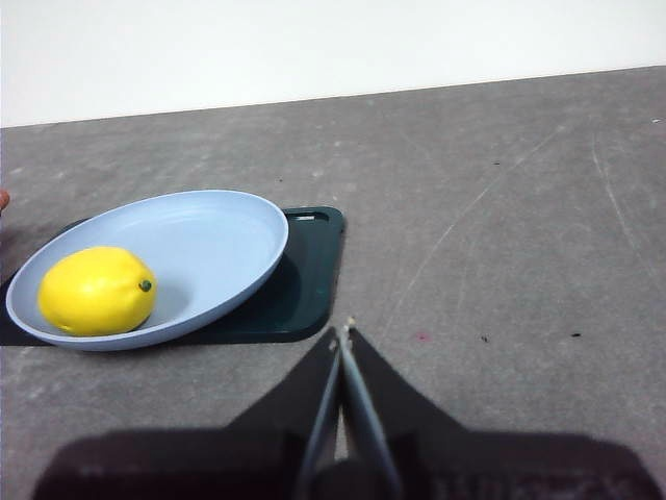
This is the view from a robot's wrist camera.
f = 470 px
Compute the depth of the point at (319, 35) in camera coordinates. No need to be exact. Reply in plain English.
Looking through the camera, the point at (319, 35) is about 690 mm away.
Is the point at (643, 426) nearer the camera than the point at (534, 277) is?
yes
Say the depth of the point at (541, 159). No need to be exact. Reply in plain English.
The distance between the lens and the point at (541, 159) is 473 mm.
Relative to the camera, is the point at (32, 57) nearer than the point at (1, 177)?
no
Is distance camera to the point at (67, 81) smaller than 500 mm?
no
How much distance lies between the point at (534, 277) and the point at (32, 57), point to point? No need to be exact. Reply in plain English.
The segment joining the point at (534, 277) and the point at (32, 57) has a length of 798 mm.
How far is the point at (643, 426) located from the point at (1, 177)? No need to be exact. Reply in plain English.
The estimated distance from the point at (1, 177) to the point at (643, 426) is 713 mm.
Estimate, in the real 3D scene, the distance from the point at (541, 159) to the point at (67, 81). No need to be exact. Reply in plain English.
The 3D distance between the point at (541, 159) and the point at (67, 81) comes to 713 mm.
